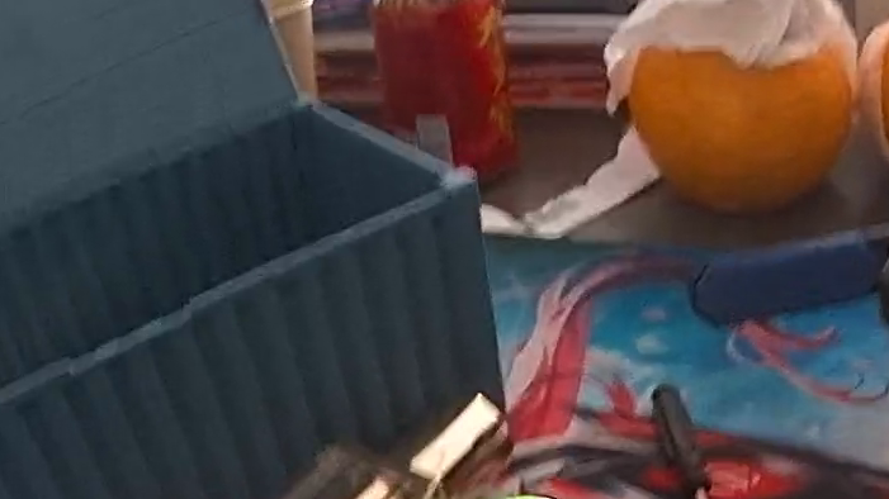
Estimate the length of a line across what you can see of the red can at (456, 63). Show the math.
True size ≈ 6.2 cm
Edge pixels: (380, 73), (506, 58)
Size in the image = √((506 - 380)² + (73 - 58)²) = 127 px
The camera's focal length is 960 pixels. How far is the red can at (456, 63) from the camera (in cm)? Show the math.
Depth = focal length × true size / size in the image = 960 × 6.2 / 127 = 46.9 cm
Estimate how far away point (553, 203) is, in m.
0.458
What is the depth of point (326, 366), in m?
0.270
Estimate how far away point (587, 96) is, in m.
0.561
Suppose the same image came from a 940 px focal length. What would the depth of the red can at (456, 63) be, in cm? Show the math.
Depth = focal length × true size / size in the image = 940 × 6.2 / 127 = 45.9 cm
